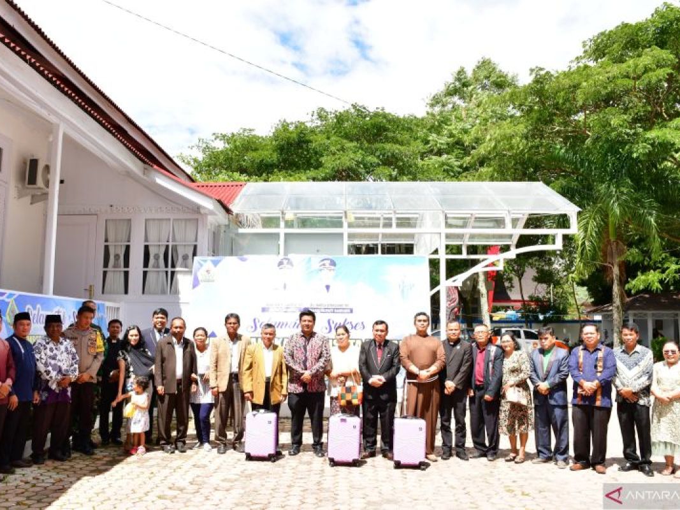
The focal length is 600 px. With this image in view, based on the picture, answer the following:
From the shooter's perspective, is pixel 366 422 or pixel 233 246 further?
pixel 233 246

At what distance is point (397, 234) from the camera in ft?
41.4

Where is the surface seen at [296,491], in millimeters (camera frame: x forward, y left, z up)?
(5874, 434, -2325)

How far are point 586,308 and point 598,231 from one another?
87.5ft

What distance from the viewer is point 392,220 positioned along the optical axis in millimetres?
11096

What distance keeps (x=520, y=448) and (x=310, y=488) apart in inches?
117

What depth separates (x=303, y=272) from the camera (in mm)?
9473

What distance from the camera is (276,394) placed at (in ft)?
25.1

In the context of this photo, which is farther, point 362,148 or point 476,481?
point 362,148

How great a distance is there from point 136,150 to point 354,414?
5.85m

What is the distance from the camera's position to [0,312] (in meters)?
6.30

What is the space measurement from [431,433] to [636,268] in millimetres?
25449

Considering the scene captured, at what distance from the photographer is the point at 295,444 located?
761 cm

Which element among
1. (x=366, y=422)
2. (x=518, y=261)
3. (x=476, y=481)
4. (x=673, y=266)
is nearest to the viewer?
(x=476, y=481)

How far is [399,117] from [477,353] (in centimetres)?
1953

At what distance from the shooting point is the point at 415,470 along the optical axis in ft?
22.8

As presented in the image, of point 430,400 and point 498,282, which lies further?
point 498,282

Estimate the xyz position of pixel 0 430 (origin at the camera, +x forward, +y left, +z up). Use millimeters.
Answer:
(6015, 3458, -1791)

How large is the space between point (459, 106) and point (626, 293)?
522 inches

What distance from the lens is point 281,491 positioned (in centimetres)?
583

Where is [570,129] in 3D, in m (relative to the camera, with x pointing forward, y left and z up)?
(18.70, -7.13, 3.88)

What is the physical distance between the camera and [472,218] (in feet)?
36.2

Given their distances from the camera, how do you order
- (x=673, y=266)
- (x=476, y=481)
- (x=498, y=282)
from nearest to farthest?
1. (x=476, y=481)
2. (x=673, y=266)
3. (x=498, y=282)
